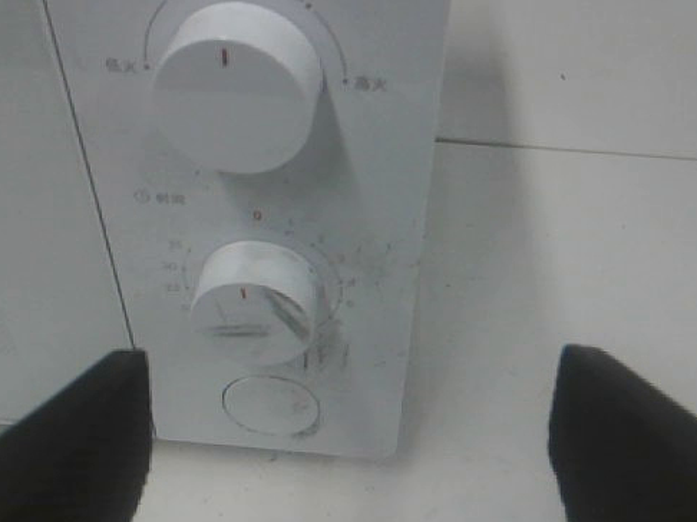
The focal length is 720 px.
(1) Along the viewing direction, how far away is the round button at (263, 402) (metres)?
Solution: 0.263
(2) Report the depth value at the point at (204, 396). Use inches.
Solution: 10.4
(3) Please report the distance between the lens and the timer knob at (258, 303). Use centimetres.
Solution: 20.2
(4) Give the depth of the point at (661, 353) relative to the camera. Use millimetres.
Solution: 353
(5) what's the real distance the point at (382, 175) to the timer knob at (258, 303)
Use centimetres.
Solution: 5.0
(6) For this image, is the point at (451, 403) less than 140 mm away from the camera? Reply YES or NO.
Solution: NO
